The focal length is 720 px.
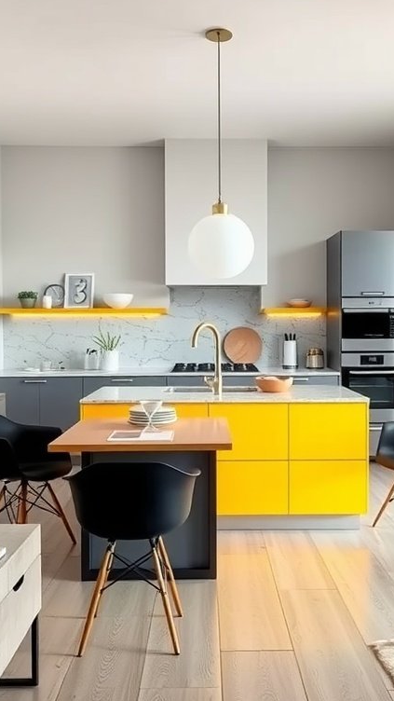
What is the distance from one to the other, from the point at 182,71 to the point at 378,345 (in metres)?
2.79

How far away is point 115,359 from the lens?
641 centimetres

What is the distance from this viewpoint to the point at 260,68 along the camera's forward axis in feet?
15.0

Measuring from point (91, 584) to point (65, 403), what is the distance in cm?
276

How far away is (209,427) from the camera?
140 inches

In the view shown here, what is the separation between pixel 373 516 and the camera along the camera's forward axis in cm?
457

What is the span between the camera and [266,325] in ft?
22.1

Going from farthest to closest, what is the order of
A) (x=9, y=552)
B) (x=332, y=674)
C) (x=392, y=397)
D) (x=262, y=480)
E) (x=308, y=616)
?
(x=392, y=397) → (x=262, y=480) → (x=308, y=616) → (x=332, y=674) → (x=9, y=552)

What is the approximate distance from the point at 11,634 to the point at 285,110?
14.8ft

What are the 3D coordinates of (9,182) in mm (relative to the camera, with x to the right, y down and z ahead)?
(-1717, -1543, 6653)

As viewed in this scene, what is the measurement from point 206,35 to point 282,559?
290 centimetres

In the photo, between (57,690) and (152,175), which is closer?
(57,690)

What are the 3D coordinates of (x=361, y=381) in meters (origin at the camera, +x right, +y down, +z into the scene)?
(1.42, 0.27, 6.10)

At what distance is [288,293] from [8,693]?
4.85 metres

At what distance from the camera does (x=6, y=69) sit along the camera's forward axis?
4.61 m

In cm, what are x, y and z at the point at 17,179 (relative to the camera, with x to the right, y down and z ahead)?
(-165, -157, 665)

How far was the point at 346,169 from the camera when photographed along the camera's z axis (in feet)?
21.8

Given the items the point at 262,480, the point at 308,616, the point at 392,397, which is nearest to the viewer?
the point at 308,616

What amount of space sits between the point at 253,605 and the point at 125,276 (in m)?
4.06

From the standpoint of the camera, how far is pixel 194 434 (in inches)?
131

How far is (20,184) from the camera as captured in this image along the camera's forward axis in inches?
262

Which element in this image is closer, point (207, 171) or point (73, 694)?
point (73, 694)
